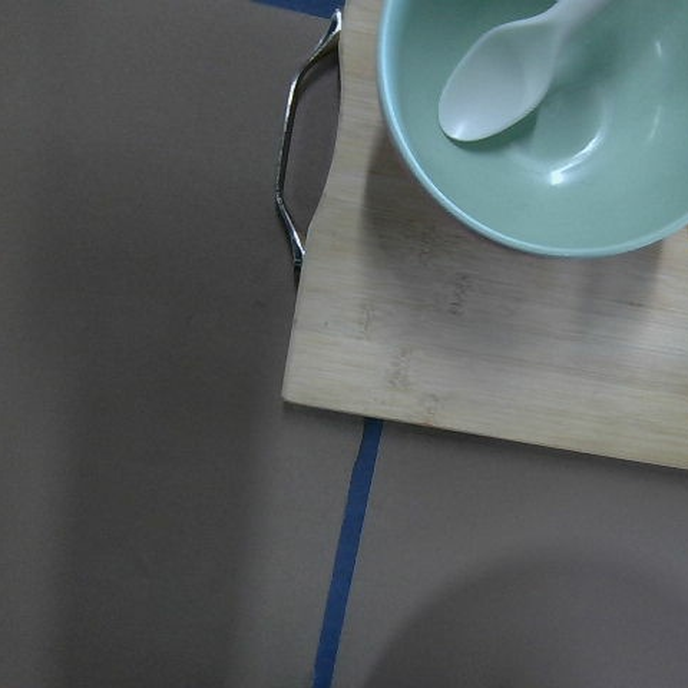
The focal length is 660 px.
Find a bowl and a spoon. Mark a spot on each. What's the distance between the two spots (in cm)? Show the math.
Bowl: at (651, 121), depth ≈ 26.5 cm
Spoon: at (500, 79), depth ≈ 26.2 cm
Offset in the image plane ≈ 6.3 cm
Depth offset = 26.5 − 26.2 = 0.3 cm
Distance = √(offset in the image plane² + depth offset²) = √(6.3² + 0.3²) = 6.3 cm
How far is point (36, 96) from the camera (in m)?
0.291
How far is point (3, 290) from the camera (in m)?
0.297
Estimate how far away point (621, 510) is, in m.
0.327
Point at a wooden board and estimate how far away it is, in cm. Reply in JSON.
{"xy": [435, 326], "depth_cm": 30.2}
